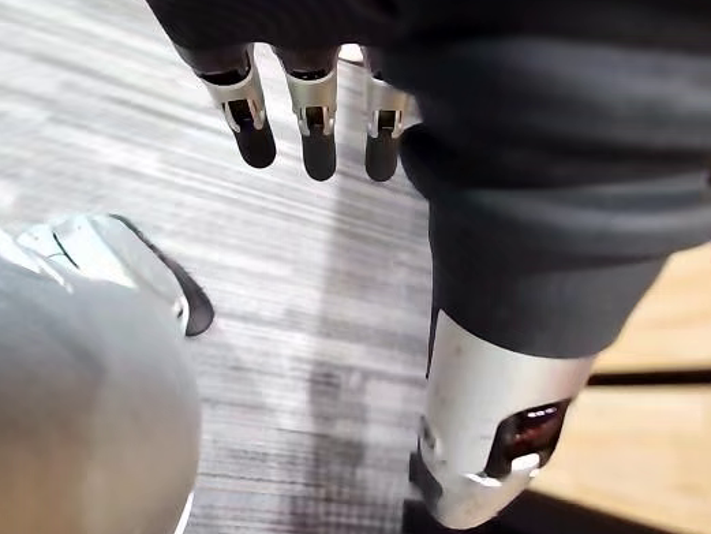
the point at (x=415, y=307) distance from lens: 68.1 cm
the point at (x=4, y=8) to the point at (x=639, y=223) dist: 86.8 cm
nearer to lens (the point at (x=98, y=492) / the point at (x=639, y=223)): The point at (x=639, y=223)
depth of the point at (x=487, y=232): 6.7 cm
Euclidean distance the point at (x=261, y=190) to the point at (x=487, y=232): 62.7 cm
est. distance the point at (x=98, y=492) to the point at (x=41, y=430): 3.2 cm
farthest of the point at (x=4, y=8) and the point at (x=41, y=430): The point at (x=4, y=8)
